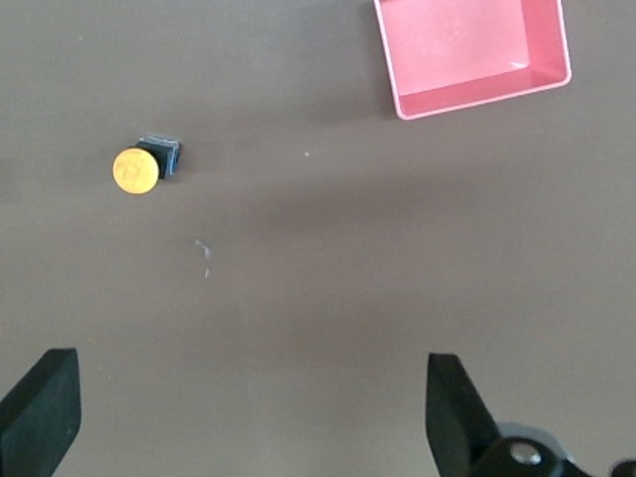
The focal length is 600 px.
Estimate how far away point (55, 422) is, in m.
0.135
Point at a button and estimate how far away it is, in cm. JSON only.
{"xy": [137, 169], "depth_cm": 49.8}
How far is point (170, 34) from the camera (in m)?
0.551
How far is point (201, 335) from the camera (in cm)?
62.0
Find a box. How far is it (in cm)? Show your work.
Location: (474, 32)
Edge pixels: (385, 55), (563, 15)
Size in the image = √((563 - 385)² + (55 - 15)²) = 182 px
Real size ≈ 15.2 cm
Depth = focal length · real size / size in the image = 600 · 15.2 / 182 = 50.1 cm
